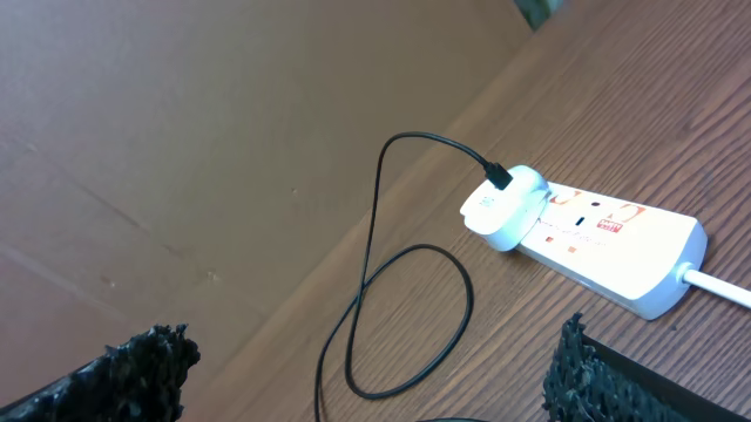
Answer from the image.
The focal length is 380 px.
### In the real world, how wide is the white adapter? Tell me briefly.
It measures about 66 mm.

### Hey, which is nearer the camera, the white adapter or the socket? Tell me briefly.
The socket is nearer.

